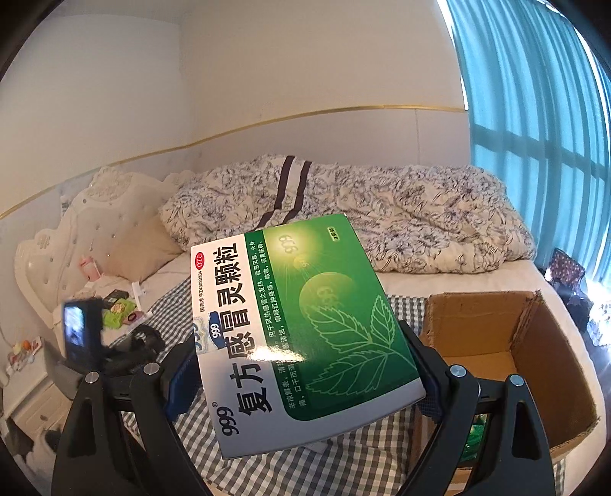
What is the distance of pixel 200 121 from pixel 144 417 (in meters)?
2.05

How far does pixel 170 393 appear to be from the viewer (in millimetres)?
60

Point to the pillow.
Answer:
(145, 244)

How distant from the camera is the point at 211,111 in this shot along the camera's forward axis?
1488mm

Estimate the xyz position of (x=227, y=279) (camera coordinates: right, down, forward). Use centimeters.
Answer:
(-3.3, 1.0, 9.5)

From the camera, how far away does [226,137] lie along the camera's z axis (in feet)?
5.02

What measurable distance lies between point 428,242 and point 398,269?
0.12 m

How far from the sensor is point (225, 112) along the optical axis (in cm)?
145.5

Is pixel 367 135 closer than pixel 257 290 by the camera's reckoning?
No

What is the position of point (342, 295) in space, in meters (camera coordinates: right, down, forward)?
(0.015, 0.016, 0.091)

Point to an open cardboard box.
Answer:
(507,343)

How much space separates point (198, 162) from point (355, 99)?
1.32m

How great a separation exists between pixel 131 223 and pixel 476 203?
178.4 cm

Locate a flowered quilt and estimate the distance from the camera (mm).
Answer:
(400, 229), 744 mm

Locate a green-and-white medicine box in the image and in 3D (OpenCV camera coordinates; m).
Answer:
(306, 328), at (0.000, 0.027, 0.084)

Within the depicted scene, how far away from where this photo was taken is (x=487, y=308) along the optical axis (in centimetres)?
29.4

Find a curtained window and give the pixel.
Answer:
(534, 115)

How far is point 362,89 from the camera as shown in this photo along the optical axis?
1.10 meters

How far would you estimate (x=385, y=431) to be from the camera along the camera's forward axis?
0.27 m

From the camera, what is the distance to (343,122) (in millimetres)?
1230

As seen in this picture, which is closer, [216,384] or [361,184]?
[216,384]

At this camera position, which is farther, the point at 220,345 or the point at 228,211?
the point at 228,211
